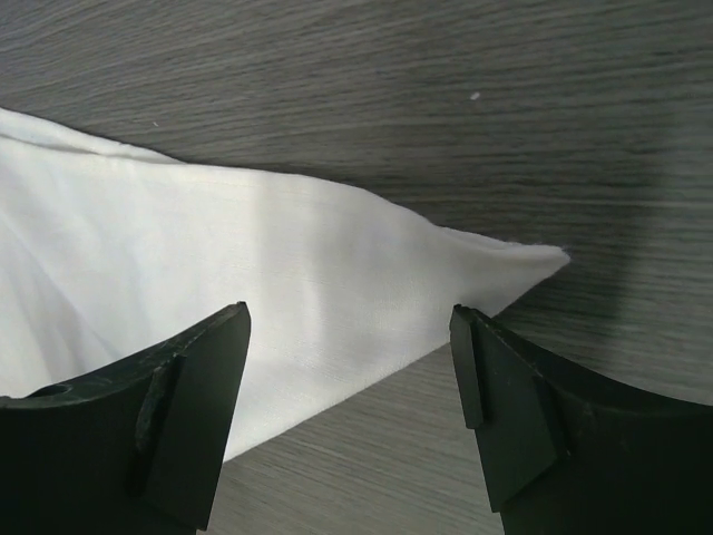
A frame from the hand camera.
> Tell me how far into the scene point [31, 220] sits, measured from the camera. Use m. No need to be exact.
0.29
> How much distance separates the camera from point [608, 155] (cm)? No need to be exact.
12
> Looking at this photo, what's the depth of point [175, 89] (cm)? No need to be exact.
19
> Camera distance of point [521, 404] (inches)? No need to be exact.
4
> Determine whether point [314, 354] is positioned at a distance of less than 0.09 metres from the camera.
No
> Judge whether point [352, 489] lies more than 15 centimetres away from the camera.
Yes
